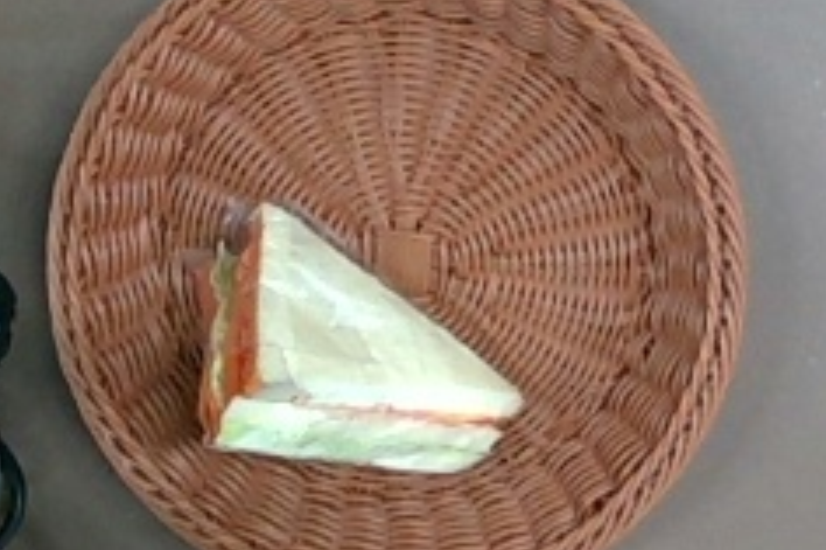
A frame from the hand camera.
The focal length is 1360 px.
Can you estimate how wide the sandwich at [337, 355] actually is, in inches? The real width of the sandwich at [337, 355] is roughly 4.7 inches.
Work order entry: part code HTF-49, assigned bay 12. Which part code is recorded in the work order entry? HTF-49
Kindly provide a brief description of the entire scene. A round, reddish-brown woven basket rests on a plain greyish-brown surface and contains a single triangular sandwich with pale bread and an orange-red and green filling. Parts of dark objects are visible at the left edge of the image.
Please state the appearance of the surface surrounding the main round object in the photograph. A plain, greyish-brown surface
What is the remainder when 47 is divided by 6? Five
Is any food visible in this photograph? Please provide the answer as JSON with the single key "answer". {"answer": "yes"}
